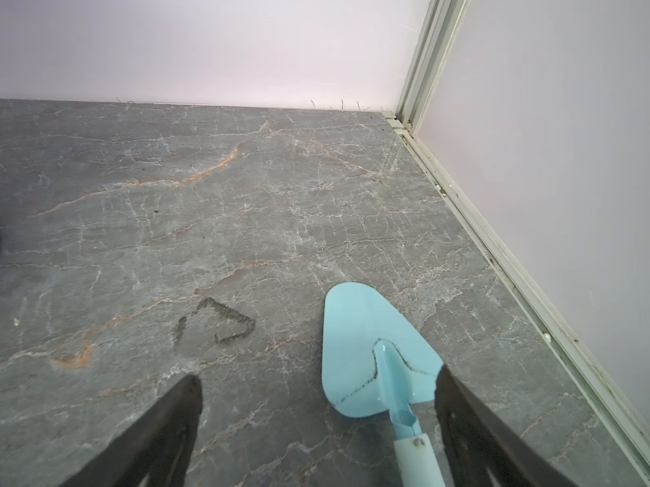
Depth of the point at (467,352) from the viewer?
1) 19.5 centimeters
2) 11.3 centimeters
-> 1
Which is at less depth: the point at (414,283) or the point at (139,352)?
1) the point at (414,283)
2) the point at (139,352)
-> 2
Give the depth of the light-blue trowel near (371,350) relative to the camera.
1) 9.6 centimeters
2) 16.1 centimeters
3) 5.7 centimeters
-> 2
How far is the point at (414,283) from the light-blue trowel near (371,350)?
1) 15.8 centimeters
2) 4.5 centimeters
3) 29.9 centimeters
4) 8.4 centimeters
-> 4
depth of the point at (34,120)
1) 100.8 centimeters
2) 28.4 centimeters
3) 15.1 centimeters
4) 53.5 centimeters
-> 2
